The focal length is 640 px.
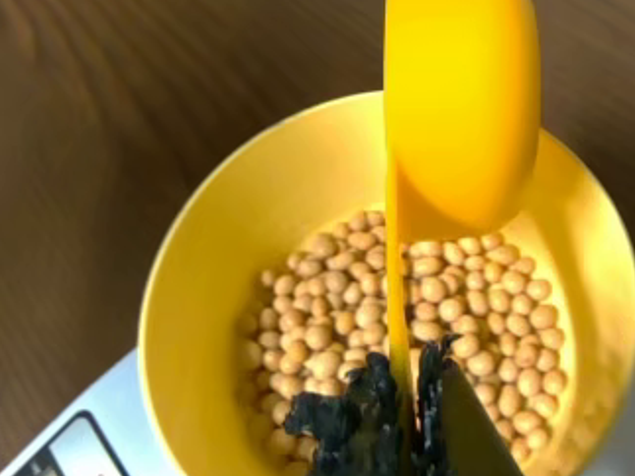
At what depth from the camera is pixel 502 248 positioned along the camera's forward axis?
0.605ft

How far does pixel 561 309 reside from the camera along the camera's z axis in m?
0.172

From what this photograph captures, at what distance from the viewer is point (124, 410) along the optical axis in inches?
8.74

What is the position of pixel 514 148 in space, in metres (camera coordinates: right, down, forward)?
(0.035, -0.016, 0.111)

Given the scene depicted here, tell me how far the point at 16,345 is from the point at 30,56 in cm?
17.3

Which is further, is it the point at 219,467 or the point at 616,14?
the point at 616,14

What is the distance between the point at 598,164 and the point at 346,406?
0.200 meters

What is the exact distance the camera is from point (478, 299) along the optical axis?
0.179m

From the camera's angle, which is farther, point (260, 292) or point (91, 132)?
point (91, 132)

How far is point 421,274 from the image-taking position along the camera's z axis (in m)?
0.187

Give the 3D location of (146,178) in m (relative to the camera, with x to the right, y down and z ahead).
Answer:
(-0.077, -0.028, 0.299)

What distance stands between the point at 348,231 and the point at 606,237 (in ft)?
0.277

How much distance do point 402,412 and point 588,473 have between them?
10.4 centimetres

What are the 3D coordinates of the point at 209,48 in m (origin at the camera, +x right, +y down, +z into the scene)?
(-0.055, -0.098, 0.331)

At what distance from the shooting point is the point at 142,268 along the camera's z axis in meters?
0.276

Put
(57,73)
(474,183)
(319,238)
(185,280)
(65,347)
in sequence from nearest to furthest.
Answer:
(474,183) → (185,280) → (319,238) → (65,347) → (57,73)

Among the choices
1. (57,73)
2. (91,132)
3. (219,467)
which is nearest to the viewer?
(219,467)

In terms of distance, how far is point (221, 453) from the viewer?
0.160 metres

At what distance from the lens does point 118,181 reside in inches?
11.89

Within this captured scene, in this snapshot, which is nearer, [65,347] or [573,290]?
[573,290]

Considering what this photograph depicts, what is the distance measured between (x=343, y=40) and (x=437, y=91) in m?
0.217

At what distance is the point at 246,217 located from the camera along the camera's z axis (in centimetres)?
19.0
